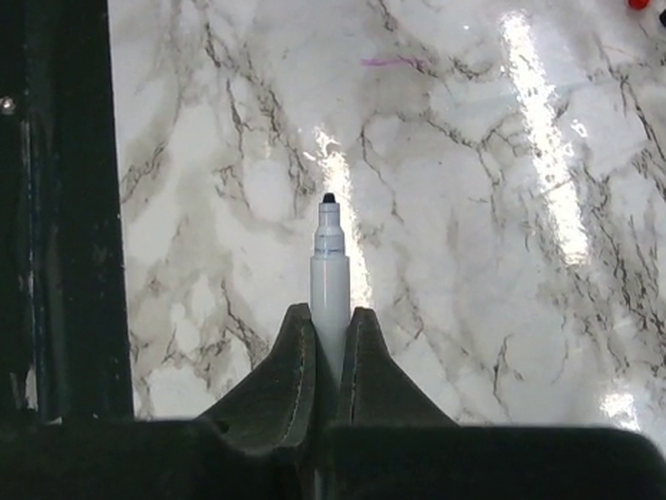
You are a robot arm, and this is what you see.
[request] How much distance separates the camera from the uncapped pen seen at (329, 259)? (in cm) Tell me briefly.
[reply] Roughly 12.4 cm.
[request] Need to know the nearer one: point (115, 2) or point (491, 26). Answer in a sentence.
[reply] Point (491, 26) sits closer.
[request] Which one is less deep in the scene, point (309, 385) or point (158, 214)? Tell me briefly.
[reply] Looks like point (309, 385).
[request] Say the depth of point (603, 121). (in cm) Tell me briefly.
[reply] 24.9 cm from the camera.
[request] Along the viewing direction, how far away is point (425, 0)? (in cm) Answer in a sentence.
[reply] That's 28.6 cm.
